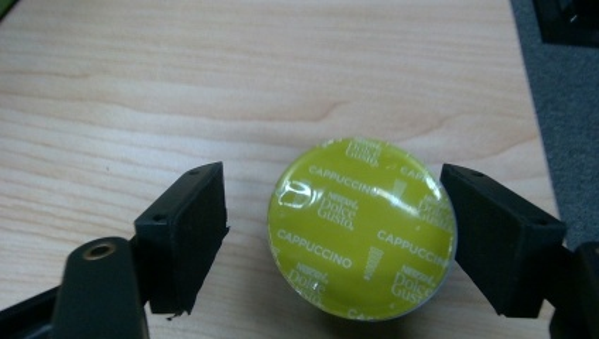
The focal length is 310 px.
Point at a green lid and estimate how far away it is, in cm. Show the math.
Location: (362, 221)
Opposite edges: (269, 229), (455, 229)
Size in the image = 455 − 269 = 186 px
Actual size ≈ 5.0 cm
Depth = focal length × actual size ÷ size in the image = 310 × 5.0 ÷ 186 = 8.3 cm
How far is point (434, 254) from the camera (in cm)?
7.2
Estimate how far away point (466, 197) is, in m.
0.083
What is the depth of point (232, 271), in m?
0.116
